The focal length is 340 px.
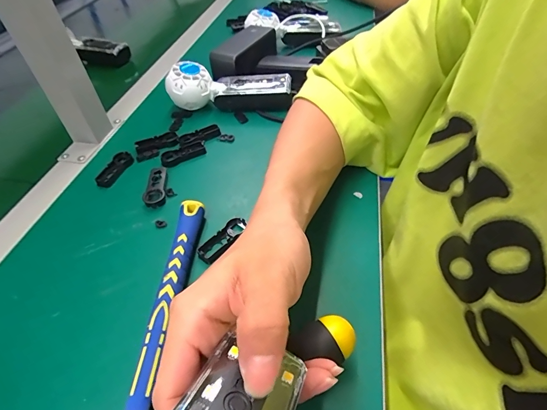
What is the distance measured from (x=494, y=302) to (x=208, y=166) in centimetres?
30.8

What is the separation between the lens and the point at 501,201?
0.226 metres

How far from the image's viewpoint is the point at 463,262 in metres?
0.266

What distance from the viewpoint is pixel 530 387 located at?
0.727 feet

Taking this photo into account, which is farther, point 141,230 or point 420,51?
point 141,230

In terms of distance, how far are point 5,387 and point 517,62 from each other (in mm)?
408

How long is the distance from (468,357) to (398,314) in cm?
8.0

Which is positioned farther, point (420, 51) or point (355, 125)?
point (355, 125)

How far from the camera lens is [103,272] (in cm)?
30.6

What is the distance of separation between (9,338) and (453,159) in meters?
0.375

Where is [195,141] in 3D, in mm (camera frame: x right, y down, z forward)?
(-98, -80, 428)

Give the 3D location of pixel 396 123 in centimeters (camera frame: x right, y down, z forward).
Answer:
(11.7, -7.7, 32.1)

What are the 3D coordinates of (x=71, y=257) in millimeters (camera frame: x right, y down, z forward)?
(-188, 49, 316)

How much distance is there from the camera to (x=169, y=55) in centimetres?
63.5

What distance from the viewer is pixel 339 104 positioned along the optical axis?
0.330 metres

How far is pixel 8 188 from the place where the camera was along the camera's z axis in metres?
1.140

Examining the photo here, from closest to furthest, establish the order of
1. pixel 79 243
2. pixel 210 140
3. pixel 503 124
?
pixel 503 124, pixel 79 243, pixel 210 140

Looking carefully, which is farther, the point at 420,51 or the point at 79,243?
the point at 79,243

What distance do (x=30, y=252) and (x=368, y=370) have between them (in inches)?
12.38

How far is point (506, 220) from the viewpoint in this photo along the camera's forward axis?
0.732 ft

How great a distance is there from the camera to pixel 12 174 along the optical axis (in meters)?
1.123

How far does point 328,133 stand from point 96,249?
24.3cm

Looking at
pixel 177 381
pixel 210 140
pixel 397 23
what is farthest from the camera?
pixel 210 140
